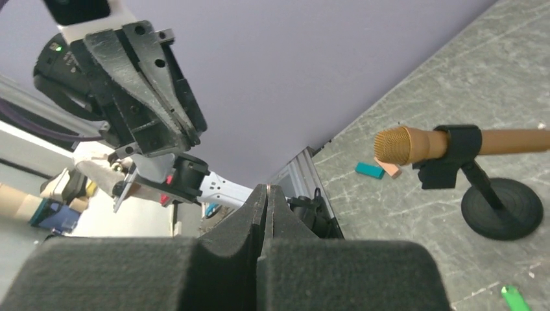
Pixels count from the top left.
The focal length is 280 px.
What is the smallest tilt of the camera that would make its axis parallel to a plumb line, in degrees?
approx. 56 deg
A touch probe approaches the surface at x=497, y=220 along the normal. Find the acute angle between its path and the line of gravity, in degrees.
approx. 8 deg
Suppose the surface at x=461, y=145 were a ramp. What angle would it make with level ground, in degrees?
approx. 64 deg
